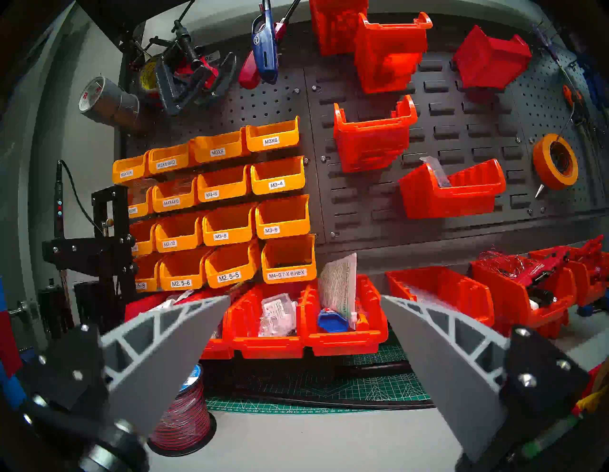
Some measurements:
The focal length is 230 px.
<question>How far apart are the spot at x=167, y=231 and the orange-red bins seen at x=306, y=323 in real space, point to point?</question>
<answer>34 cm</answer>
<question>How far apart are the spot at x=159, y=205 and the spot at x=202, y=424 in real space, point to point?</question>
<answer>37 cm</answer>
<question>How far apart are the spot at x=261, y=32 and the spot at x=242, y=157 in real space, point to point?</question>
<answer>22 cm</answer>
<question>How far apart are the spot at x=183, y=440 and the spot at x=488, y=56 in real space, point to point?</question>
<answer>72 cm</answer>
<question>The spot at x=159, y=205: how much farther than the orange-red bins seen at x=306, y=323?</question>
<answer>13 cm</answer>
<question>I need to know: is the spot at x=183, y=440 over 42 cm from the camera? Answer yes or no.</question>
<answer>no</answer>
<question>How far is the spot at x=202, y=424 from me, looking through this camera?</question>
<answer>25 cm</answer>
